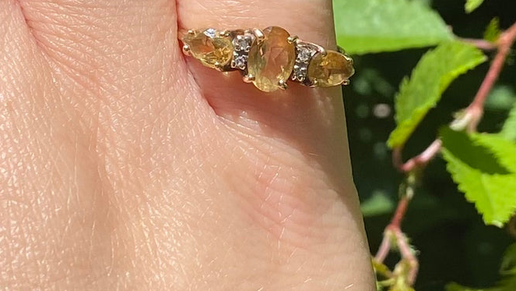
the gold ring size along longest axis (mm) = 19
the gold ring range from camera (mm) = 143
